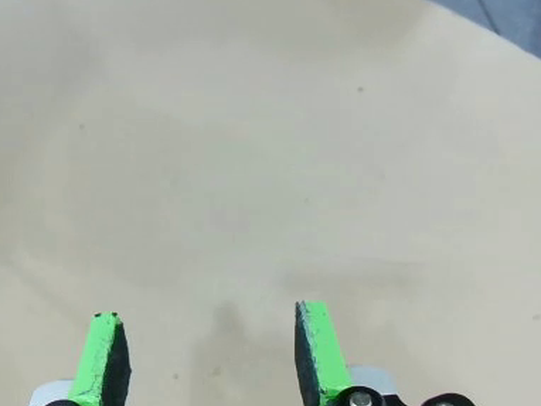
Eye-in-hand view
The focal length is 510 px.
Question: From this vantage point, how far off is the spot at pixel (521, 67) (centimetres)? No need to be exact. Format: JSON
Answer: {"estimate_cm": 35}

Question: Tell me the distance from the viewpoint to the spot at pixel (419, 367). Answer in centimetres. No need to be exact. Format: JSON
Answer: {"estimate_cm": 31}

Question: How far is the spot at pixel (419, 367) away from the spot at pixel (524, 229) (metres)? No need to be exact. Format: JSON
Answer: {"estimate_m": 0.12}

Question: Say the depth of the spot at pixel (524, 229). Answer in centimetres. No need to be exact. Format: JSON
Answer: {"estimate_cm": 32}

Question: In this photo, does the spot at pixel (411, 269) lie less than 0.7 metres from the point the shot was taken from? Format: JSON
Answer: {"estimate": true}

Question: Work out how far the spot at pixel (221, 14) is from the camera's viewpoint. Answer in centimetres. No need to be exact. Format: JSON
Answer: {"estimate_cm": 36}

